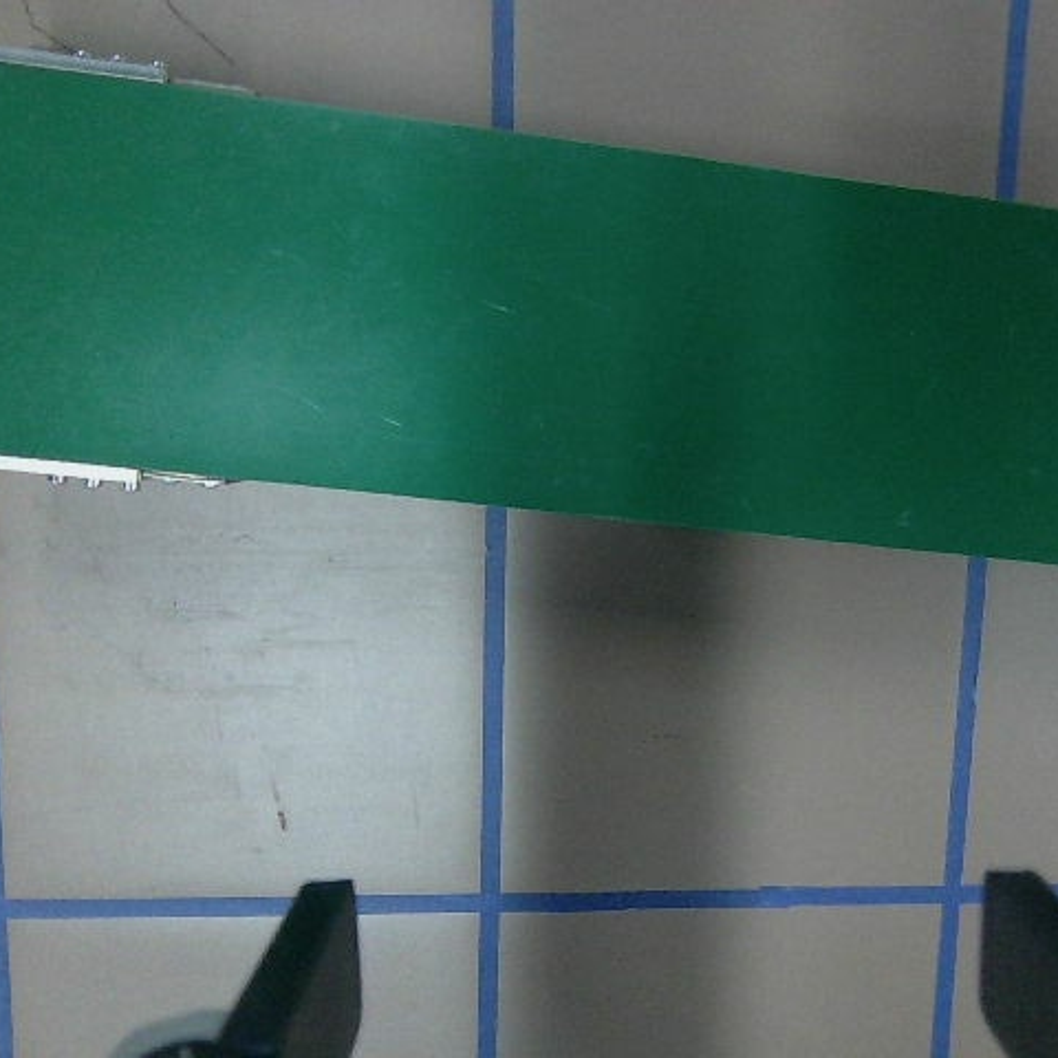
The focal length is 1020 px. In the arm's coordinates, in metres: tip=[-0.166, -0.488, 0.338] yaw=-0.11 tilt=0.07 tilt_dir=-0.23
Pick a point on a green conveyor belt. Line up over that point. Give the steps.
Green conveyor belt: at (214, 285)
Spot straight below the gripper: (561, 571)
Offset right in the image ≈ -0.140 m
Offset up in the image ≈ 0.127 m
Image right, in the arm's axes = (cos(yaw), sin(yaw)) = (cos(-0.11), sin(-0.11)) = (0.994, -0.110)
Image up, in the arm's axes = (-sin(yaw), cos(yaw)) = (0.110, 0.994)
Move = offset right × image right + offset up × image up = -0.140 × (0.994, -0.110) + 0.127 × (0.110, 0.994) = (-0.125, 0.142) m
Goal = tip + move = (-0.166, -0.488) + (-0.125, 0.142) = (-0.291, -0.346) m
Length of the move = √((-0.125)² + 0.142²) = 0.189 m
Lined up before the move (within 0.02 m)? 0.189 ≥ 0.02, so no
